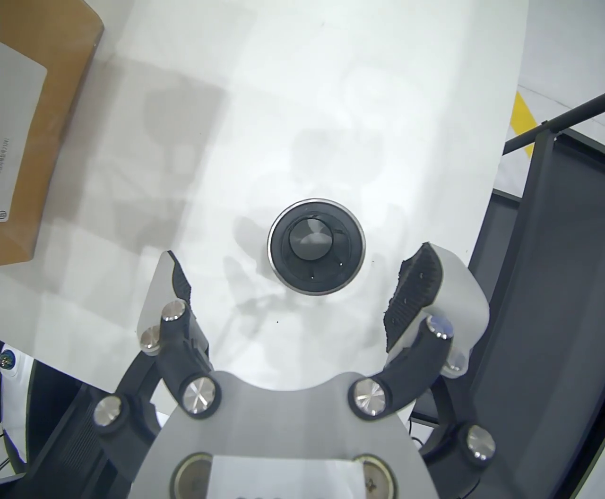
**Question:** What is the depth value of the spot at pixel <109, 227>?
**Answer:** Depth: 0.197 meters.

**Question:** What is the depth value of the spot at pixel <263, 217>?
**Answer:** Depth: 0.190 meters.

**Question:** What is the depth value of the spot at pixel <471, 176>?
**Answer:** Depth: 0.179 meters.

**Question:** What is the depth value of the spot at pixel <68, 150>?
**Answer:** Depth: 0.193 meters.

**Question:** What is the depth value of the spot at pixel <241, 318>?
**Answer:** Depth: 0.197 meters.

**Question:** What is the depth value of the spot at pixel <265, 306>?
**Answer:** Depth: 0.195 meters.

